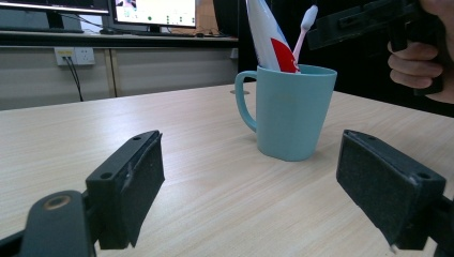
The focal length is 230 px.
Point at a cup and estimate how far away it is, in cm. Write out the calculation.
Position in the image: (293, 94)
Opposite edges: (236, 100), (325, 118)
Span in the image = √((325 - 236)² + (118 - 100)²) = 91 px
Actual span ≈ 10.4 cm
Depth = focal length × actual span / span in the image = 230 × 10.4 / 91 = 26.3 cm
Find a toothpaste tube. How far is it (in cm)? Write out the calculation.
Position in the image: (274, 55)
Opposite edges: (254, 45), (281, 31)
Span in the image = √((281 - 254)² + (45 - 31)²) = 30 px
Actual span ≈ 3.2 cm
Depth = focal length × actual span / span in the image = 230 × 3.2 / 30 = 24.5 cm
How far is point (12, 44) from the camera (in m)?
0.904
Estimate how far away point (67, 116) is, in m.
0.369
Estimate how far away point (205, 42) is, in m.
1.317
